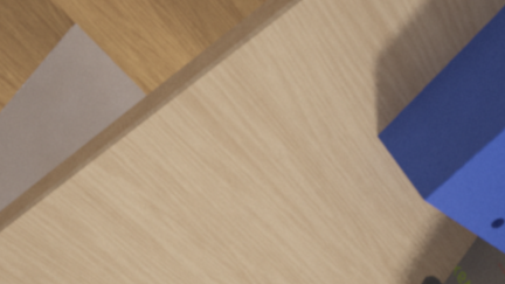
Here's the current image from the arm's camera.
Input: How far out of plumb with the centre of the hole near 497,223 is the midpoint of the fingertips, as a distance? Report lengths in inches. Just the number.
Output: 4.6
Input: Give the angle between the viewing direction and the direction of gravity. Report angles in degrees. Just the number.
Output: 31
